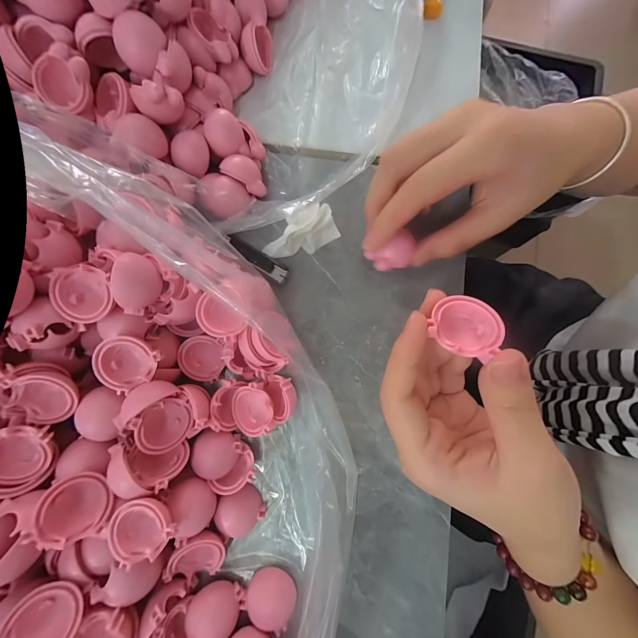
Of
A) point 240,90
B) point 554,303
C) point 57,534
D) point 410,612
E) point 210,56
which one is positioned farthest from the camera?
point 554,303

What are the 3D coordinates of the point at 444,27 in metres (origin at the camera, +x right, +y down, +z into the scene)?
(0.103, -0.241, 0.231)

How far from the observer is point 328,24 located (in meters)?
0.229

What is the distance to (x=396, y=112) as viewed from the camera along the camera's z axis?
221 mm

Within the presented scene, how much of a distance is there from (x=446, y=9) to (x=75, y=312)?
35.4 cm

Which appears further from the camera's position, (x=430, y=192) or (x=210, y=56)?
(x=210, y=56)

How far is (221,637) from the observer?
0.502ft

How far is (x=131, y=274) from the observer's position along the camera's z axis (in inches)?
5.58

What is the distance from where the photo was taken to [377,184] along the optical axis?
0.165 m

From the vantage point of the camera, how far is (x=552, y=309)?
32.0 centimetres

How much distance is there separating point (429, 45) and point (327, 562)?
0.373 metres

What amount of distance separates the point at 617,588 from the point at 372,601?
0.176 metres

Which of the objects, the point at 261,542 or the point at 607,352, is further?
the point at 607,352

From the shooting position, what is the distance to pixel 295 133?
21.8cm

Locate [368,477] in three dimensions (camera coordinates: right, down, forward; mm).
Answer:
(33, 103, 182)

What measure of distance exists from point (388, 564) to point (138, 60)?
1.128 ft

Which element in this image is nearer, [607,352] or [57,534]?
[57,534]

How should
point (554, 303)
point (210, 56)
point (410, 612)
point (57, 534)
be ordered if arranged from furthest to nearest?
point (554, 303) → point (210, 56) → point (410, 612) → point (57, 534)

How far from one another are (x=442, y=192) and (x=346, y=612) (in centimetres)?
25.0

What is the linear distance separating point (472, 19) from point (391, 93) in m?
0.103

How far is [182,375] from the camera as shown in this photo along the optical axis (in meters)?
0.178

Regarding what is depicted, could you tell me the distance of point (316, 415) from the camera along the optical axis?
18.3 centimetres

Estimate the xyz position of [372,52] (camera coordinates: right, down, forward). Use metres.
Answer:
(0.043, -0.214, 0.225)
